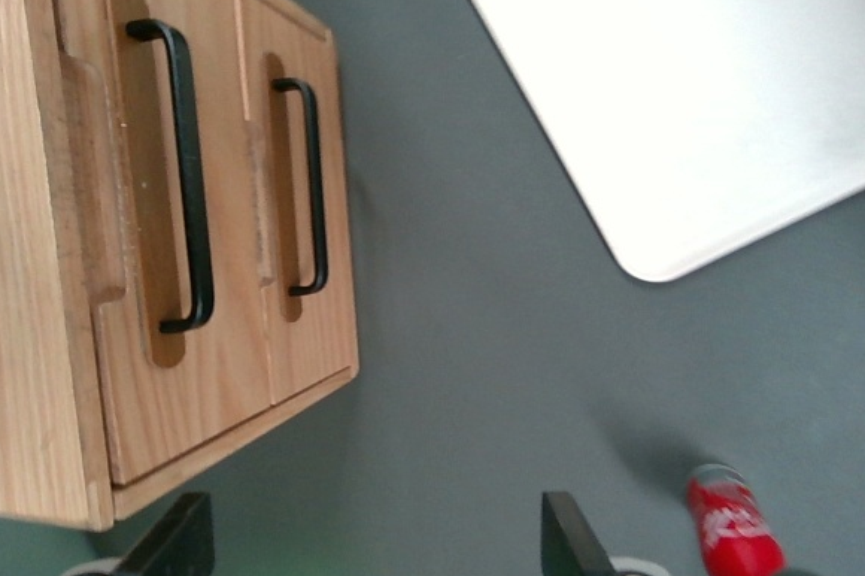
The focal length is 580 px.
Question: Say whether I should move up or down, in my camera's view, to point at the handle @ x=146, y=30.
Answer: Up.

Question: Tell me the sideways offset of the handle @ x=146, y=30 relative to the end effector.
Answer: 129 mm left.

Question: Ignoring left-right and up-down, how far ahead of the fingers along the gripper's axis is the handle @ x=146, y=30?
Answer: About 171 mm.

